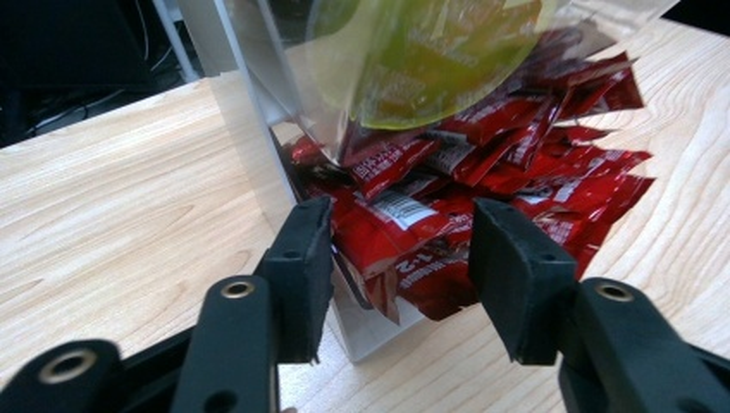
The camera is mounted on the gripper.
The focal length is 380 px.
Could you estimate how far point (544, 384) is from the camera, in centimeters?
17.7

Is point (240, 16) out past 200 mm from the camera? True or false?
False.

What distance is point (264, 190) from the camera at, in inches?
7.6

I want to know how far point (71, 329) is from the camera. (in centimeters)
21.0

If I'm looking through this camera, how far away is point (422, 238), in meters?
0.099

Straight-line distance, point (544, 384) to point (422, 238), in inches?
5.1

